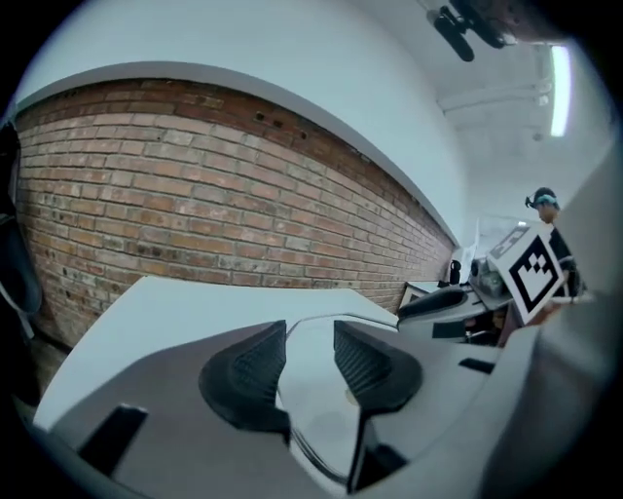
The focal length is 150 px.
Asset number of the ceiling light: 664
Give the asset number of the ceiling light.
664
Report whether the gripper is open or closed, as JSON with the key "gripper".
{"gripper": "open"}
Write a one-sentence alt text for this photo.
A fisheye view past two black gripper fingers shows a white surface in front of a brick wall, with a person and a black-and-white marker off to the right.
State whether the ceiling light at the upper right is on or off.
switched on
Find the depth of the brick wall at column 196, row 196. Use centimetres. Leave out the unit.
42.8
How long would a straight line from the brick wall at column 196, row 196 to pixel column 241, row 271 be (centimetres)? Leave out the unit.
33.0
